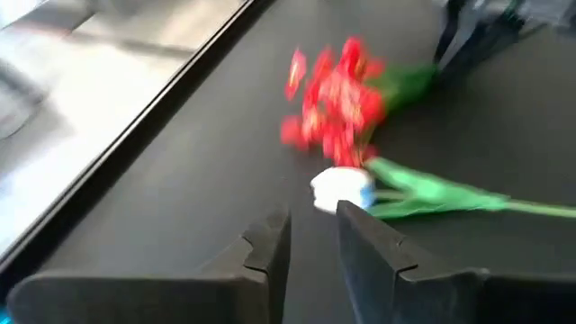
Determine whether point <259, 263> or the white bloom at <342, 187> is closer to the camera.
Point <259, 263>.
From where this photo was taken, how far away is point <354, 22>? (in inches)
15.9 inches.
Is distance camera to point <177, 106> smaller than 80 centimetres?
Yes.
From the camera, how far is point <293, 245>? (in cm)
24.3 centimetres.
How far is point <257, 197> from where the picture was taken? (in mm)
279 millimetres.
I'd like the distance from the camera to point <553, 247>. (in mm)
195 millimetres.
